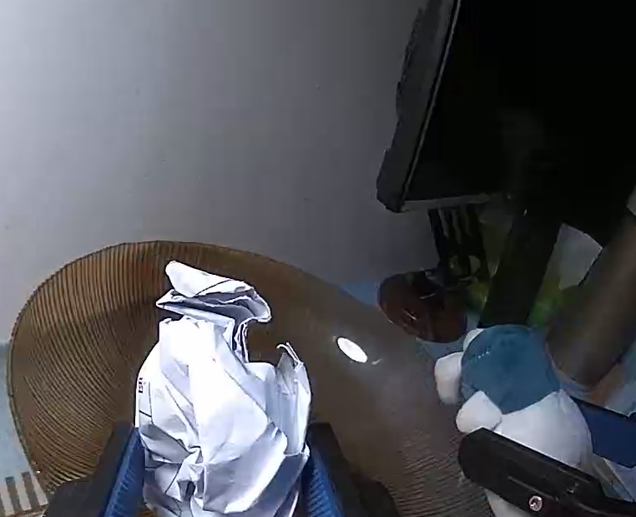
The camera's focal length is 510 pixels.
* **camera depth of the ribbed amber bowl @ <73, 348> (centimeters):** 24
* **the crumpled white paper ball @ <219, 425> z distance from camera (centimeters):** 10
* **camera range to the point at <120, 174> (centimeters):** 28
* **the point at <109, 261> depth estimate (centimeters):** 28
* **the point at <233, 302> range from camera (centimeters):** 13
